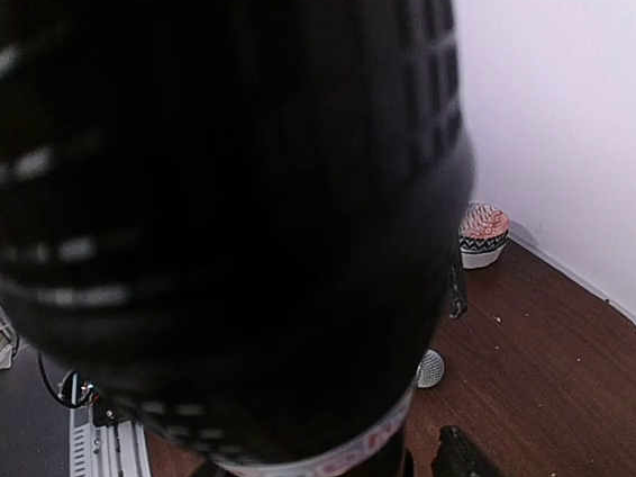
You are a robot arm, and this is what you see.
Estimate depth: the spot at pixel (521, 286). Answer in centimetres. Around 56.2 centimetres
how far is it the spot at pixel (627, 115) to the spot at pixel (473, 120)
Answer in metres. Around 0.343 metres
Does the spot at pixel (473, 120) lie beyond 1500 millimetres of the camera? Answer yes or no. No
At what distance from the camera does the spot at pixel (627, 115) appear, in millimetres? Around 394 millimetres
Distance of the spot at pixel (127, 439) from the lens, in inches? Around 16.9 inches
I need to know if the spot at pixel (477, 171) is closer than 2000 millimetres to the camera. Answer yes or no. Yes
